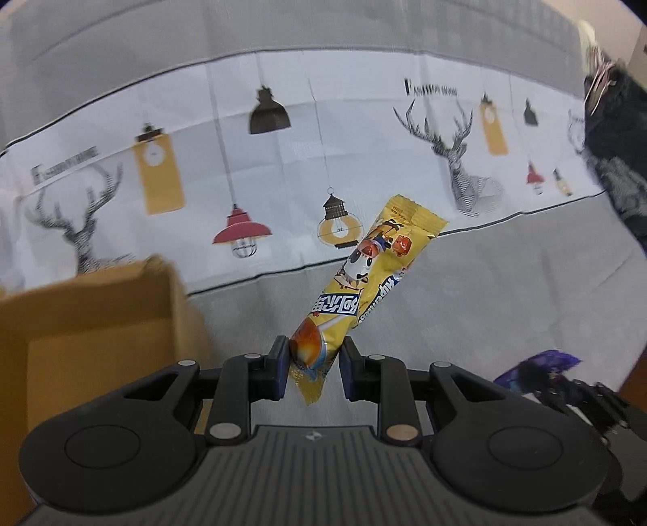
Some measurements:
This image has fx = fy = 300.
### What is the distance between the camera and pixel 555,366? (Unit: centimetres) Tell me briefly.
Approximately 17.6 centimeters.

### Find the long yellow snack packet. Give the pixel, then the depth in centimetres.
366,279, 13.9 centimeters

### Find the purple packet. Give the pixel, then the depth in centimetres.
554,361, 18.1 centimeters

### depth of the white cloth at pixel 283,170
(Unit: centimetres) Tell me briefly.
Depth: 39.0 centimeters.

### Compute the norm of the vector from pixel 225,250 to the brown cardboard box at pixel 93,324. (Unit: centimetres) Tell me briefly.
Best guess: 19.5 centimeters.

